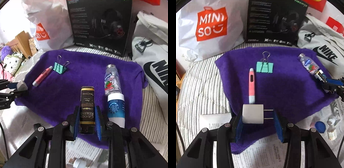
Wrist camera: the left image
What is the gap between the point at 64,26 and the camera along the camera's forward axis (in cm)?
24.7

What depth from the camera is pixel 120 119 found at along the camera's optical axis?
0.389 feet

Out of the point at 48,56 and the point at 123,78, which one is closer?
the point at 123,78

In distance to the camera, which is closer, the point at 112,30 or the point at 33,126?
the point at 33,126

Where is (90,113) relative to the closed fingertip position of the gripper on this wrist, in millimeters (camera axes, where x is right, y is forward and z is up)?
(3, -14, -1)

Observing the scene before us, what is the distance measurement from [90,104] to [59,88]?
12.0cm

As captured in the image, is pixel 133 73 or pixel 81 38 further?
pixel 81 38

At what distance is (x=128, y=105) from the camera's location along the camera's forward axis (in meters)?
0.16

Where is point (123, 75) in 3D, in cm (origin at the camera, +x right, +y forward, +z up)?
(11.2, 20.5, 2.5)

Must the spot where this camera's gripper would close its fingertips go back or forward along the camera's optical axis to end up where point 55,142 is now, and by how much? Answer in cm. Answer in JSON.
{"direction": "back", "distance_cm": 8.0}

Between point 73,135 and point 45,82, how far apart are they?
0.21 metres

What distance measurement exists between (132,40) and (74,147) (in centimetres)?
34.3

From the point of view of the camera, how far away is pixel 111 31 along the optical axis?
0.658ft

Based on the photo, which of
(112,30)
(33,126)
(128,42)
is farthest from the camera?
(128,42)

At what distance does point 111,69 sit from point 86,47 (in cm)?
18.6

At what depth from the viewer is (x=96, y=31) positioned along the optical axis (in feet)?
0.74

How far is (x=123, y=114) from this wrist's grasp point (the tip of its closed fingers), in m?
0.07

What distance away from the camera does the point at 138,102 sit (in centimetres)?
13.4

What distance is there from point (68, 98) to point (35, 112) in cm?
10.5

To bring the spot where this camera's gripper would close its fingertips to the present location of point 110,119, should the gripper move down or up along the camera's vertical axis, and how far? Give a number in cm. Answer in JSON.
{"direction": "down", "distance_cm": 2.0}

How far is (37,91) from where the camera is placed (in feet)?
0.71

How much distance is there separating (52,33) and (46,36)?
0.03m

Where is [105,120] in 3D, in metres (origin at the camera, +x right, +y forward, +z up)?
(0.024, 0.081, -0.041)

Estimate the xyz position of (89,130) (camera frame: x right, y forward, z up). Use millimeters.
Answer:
(8, 99, -66)

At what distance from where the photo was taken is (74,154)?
0.12 metres

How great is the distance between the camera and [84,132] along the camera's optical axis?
9.8 cm

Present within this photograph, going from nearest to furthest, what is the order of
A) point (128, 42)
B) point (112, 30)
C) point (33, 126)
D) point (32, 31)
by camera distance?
1. point (33, 126)
2. point (112, 30)
3. point (128, 42)
4. point (32, 31)
